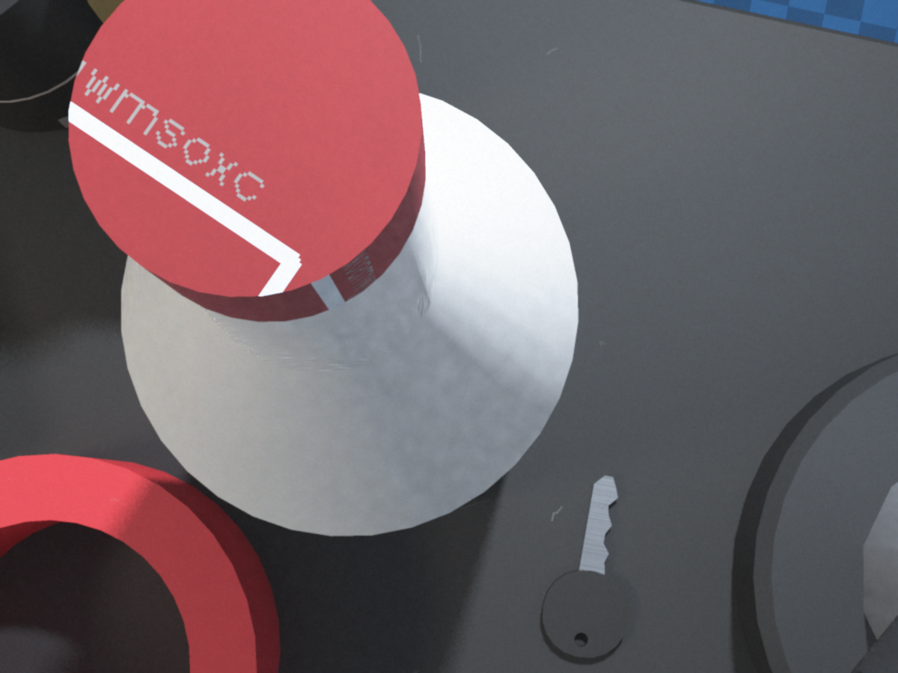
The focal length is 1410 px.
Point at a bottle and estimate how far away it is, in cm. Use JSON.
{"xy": [306, 242], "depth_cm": 11.8}
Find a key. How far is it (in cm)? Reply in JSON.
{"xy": [588, 589], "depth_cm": 40.8}
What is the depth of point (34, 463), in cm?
36.9
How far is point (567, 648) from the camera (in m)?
0.406
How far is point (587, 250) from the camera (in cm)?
42.3
